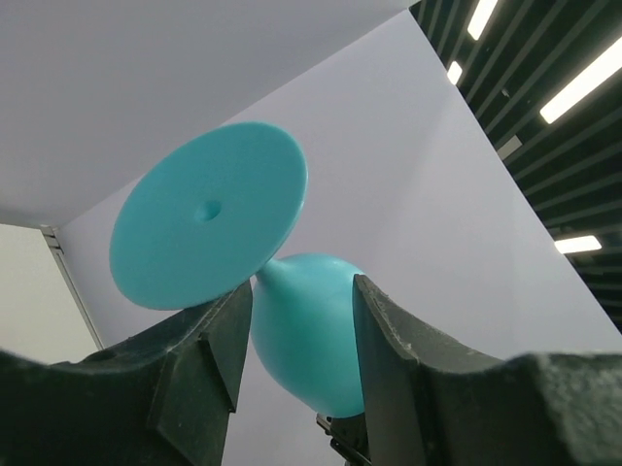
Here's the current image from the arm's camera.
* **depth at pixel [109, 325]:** 83.0 cm
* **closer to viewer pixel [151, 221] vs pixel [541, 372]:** Pixel [541, 372]
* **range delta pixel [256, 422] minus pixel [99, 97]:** 15.7 cm
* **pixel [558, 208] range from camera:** 279.8 cm
